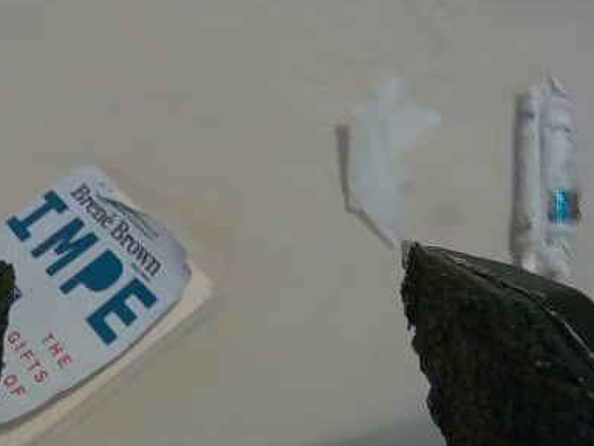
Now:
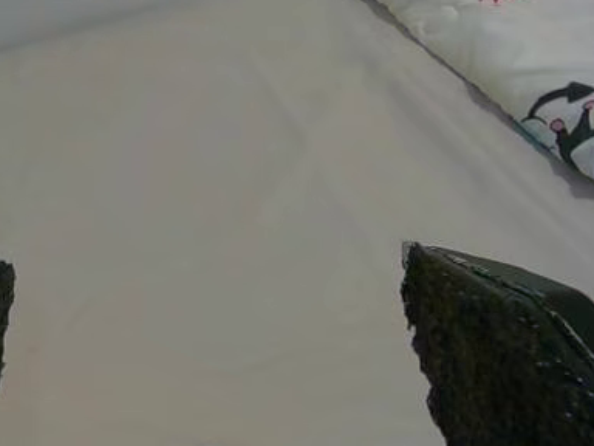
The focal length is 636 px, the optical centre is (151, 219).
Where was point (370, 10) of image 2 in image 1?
out of view
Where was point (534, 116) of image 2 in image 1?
out of view
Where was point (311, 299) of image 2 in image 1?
[192, 47]
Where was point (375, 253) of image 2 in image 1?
[255, 9]
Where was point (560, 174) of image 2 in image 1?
out of view
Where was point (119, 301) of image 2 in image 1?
[18, 51]
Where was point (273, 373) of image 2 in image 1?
[149, 106]
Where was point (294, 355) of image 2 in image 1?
[170, 91]
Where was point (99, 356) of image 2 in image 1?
out of view
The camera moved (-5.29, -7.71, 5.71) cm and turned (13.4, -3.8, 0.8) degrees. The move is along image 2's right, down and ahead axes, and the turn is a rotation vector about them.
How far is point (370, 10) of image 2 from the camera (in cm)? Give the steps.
Same point in image 1: out of view, so can't triangulate
Depth ≈ 76.7 cm
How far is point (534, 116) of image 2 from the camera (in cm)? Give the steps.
Same point in image 1: out of view, so can't triangulate
Depth ≈ 53.3 cm
